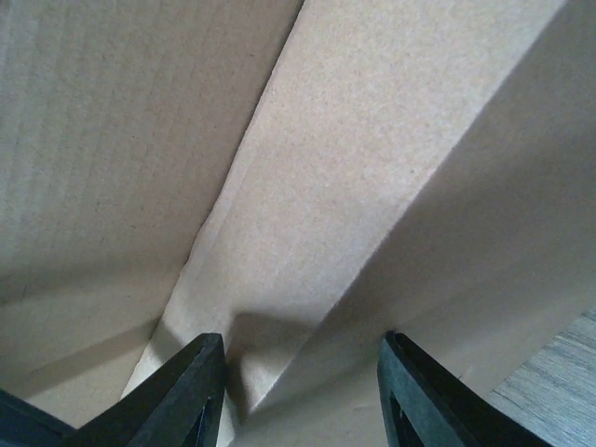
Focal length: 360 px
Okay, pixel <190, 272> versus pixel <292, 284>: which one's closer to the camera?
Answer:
pixel <292, 284>
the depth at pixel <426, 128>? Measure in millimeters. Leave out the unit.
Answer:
60
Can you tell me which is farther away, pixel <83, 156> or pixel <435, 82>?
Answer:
pixel <83, 156>
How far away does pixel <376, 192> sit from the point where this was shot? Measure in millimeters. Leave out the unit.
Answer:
66
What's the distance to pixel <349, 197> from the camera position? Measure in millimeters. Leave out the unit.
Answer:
70
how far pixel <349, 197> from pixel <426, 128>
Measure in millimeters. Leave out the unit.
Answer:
19
